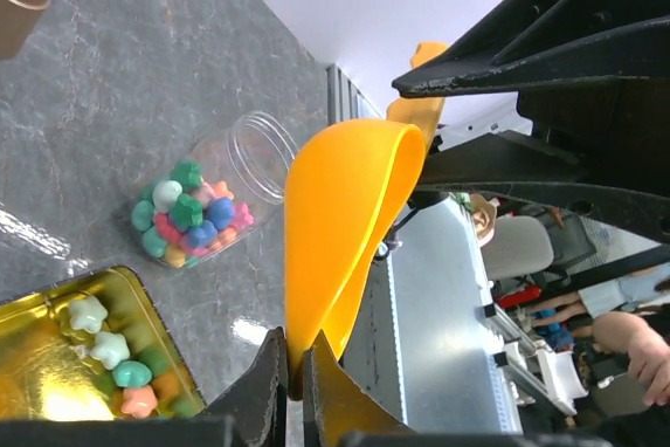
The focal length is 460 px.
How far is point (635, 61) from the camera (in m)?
0.161
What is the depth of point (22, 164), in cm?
30.1
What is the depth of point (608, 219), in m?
0.200
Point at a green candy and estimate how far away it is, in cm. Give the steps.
Pixel: (130, 373)
Endpoints: (112, 374), (151, 374)
Apparent size = 151 - 112 = 39 px
True size: about 2.3 cm
Depth = focal length * true size / apparent size = 460 * 2.3 / 39 = 27.1 cm
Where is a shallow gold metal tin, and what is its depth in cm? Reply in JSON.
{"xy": [6, 362], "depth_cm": 24.8}
